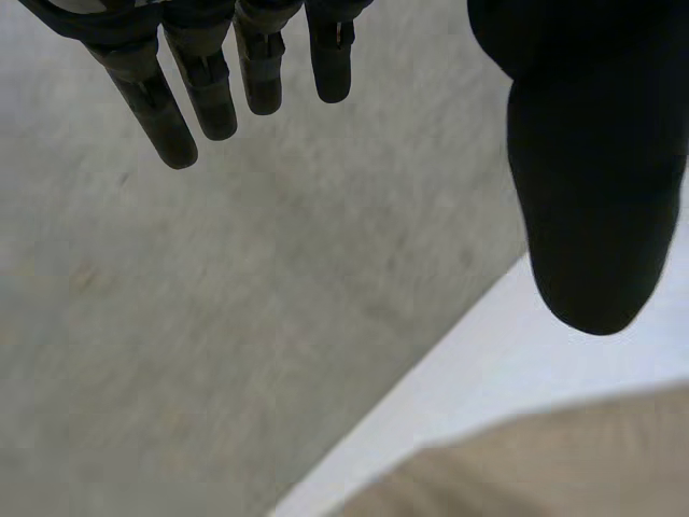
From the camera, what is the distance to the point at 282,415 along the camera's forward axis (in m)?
0.606

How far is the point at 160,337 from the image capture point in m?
0.571

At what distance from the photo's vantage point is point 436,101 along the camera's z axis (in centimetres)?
73.8

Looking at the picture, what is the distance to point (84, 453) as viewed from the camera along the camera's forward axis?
1.744 feet

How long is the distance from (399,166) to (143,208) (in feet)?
1.307

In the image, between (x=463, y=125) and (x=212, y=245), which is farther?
(x=463, y=125)

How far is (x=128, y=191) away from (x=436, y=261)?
1.565 ft

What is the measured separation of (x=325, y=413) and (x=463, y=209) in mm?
405

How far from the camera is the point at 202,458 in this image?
0.570 metres

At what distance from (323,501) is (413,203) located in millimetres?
457

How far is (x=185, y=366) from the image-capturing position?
1.891 feet

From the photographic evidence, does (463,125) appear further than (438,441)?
Yes

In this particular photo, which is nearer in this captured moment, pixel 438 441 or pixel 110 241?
pixel 438 441

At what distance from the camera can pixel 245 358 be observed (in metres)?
0.600

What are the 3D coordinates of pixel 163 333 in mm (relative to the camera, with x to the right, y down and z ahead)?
(-248, 97, 572)

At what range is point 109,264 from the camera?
56.2cm

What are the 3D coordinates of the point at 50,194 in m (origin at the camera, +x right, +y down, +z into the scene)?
(-0.389, -0.089, 0.551)

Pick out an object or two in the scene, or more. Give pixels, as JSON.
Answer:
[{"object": "tan cloth", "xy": [560, 464]}]
